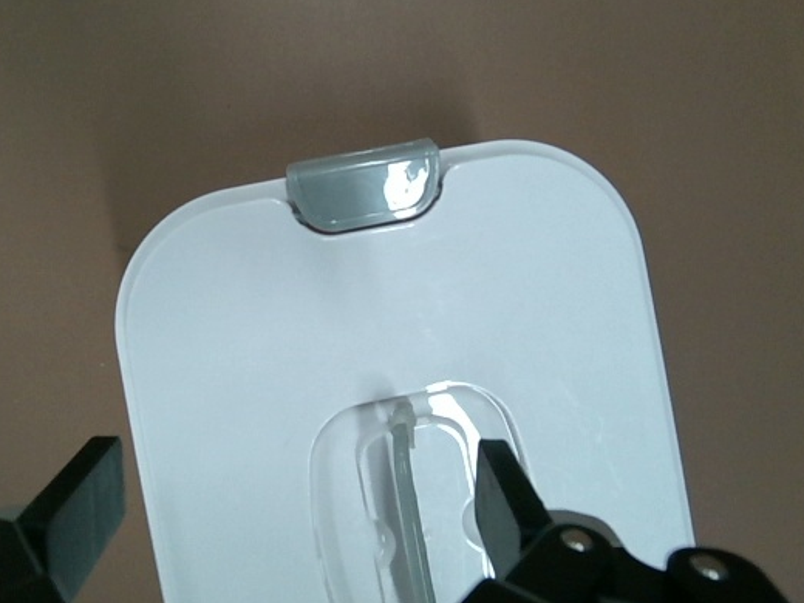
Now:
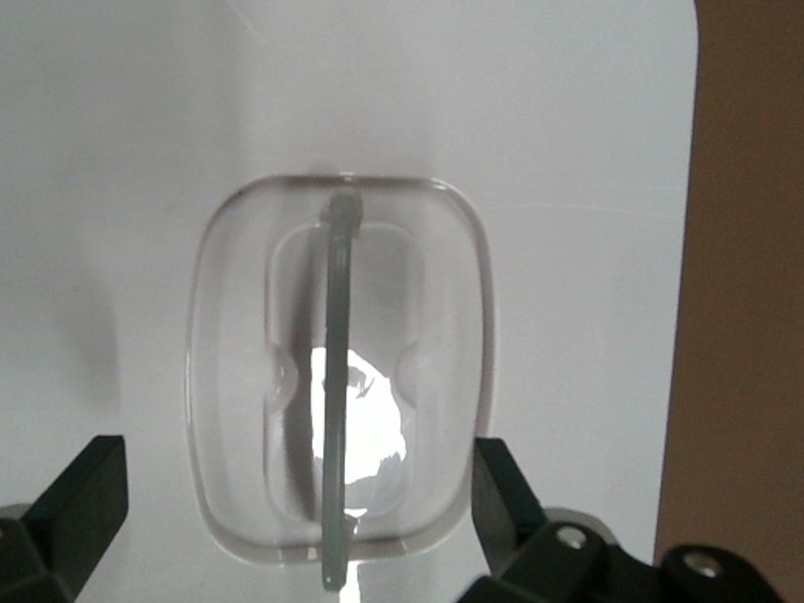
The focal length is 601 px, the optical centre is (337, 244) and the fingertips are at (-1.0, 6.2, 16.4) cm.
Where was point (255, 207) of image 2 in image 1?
[342, 428]
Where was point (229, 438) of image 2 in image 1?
[354, 588]
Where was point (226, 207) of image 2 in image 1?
[322, 433]
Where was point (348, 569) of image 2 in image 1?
out of view
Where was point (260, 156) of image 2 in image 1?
[338, 395]
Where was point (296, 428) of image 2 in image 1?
[400, 577]
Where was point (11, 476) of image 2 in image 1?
out of view
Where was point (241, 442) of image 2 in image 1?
[364, 590]
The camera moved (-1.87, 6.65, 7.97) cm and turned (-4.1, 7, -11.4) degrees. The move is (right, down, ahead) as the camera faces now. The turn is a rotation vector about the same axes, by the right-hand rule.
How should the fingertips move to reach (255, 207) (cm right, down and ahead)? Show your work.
Same point in image 1: (342, 428)
Lens distortion: small
Corrected for the turn = (342, 428) rotated by (4.1, -7, 11.4) degrees = (237, 374)
Disparity in y = 374 - 207 = 167 px
Pixels from centre = 374 - 244 = 130 px
Depth = (focal length × move down - pixels from centre × move ahead) / disparity = (601 × 6.65 - 130 × 7.97) / 167 = (3996.65 - 1036.1) / 167 = 2960.55 / 167 = 17.7 cm
Right of the camera = (x - centre x) × depth / focal length = (255 - 337) × 17.7 / 601 = -2.4 cm
Down from the camera = (y - centre y) × depth / focal length = (207 - 244) × 17.7 / 601 = -1.1 cm
From the fingertips = (right, down, depth) - fingertips = (-2.4, -1.1, 17.7) - (-1.0, 6.2, 16.4) = (-1.4, -7.3, 1.3) cm
Between the fingers? no
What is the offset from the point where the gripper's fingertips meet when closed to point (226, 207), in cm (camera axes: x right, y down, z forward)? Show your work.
Same point in image 1: (322, 433)
Lens distortion: small
Corrected for the turn = (322, 433) rotated by (4.1, -7, 11.4) degrees = (217, 375)
Disparity in y = 375 - 207 = 168 px
Pixels from centre = 375 - 244 = 131 px
Depth = (focal length × move down - pixels from centre × move ahead) / disparity = (601 × 6.65 - 131 × 7.97) / 168 = (3996.65 - 1044.07) / 168 = 2952.58 / 168 = 17.6 cm
Right of the camera = (x - centre x) × depth / focal length = (226 - 337) × 17.6 / 601 = -3.3 cm
Down from the camera = (y - centre y) × depth / focal length = (207 - 244) × 17.6 / 601 = -1.1 cm
From the fingertips = (right, down, depth) - fingertips = (-3.3, -1.1, 17.6) - (-1.0, 6.2, 16.4) = (-2.3, -7.3, 1.2) cm
Between the fingers? no
